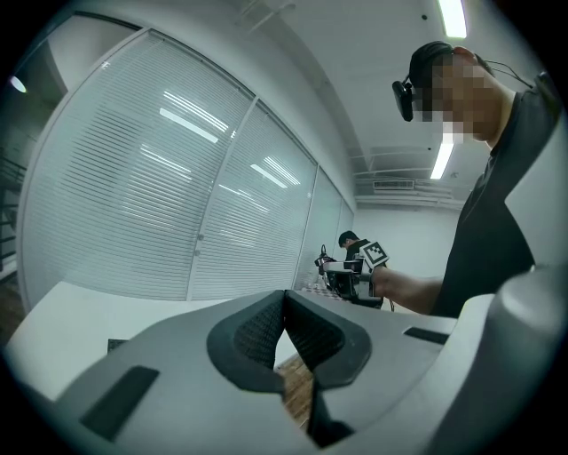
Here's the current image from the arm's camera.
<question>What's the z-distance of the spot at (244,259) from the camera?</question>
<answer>1.11 m.</answer>
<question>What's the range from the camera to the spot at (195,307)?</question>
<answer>0.72 m.</answer>
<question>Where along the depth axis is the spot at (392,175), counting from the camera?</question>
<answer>2.87 m.</answer>
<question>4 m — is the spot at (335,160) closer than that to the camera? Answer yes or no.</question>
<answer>Yes.</answer>
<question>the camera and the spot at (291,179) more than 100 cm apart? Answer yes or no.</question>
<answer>Yes.</answer>
